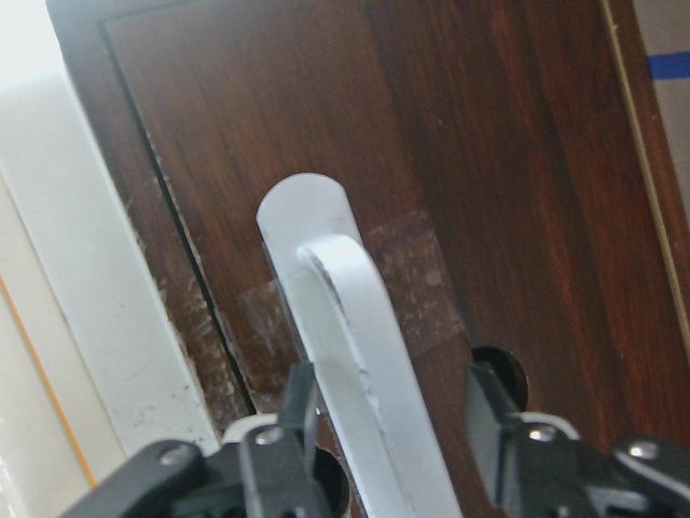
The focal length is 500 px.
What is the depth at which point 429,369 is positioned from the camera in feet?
0.59

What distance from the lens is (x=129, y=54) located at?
5.77 inches

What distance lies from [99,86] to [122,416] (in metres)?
0.10

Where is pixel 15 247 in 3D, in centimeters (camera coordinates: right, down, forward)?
(-9.9, -0.3, 14.7)

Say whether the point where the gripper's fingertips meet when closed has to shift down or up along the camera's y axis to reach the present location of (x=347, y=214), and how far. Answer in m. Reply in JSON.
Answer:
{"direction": "up", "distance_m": 0.052}

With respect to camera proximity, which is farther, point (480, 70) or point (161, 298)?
point (480, 70)

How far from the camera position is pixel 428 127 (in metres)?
0.18

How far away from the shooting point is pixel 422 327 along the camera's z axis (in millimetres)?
178

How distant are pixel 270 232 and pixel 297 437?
6.5 centimetres

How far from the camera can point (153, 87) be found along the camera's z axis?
0.487 feet

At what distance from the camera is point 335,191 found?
0.16 m

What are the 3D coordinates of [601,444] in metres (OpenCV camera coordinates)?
(0.101, 0.077, 0.206)

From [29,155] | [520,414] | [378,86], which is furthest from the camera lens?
[378,86]

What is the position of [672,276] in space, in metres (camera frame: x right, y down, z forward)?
(0.133, 0.008, 0.211)

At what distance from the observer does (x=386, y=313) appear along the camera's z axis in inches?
5.36

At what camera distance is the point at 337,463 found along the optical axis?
171mm

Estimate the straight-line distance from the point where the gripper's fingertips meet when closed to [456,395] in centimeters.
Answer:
3.8

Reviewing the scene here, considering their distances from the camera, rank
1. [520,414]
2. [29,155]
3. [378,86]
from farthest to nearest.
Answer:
[378,86] > [29,155] > [520,414]

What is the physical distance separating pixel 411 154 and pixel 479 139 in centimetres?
2.8

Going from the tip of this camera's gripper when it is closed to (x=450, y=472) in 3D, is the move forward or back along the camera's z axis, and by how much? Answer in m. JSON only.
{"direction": "forward", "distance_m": 0.026}

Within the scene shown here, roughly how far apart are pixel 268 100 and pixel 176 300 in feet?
0.22

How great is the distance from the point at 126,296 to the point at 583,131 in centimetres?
17.6

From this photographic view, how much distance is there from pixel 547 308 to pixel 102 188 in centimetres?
16.2

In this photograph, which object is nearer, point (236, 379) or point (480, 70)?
point (236, 379)

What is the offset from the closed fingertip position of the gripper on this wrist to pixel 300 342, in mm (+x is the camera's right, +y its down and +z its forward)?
(-29, -11, 5)

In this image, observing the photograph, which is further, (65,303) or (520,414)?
(65,303)

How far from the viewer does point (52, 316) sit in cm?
15.1
